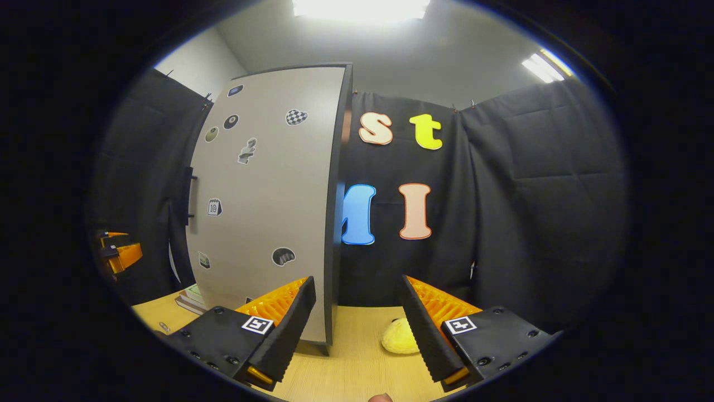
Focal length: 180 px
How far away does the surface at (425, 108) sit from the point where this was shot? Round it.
approximately 94 cm
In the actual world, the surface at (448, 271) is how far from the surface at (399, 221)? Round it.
approximately 39 cm
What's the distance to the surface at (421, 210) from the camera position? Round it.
approximately 84 cm
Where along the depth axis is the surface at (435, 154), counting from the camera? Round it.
approximately 89 cm
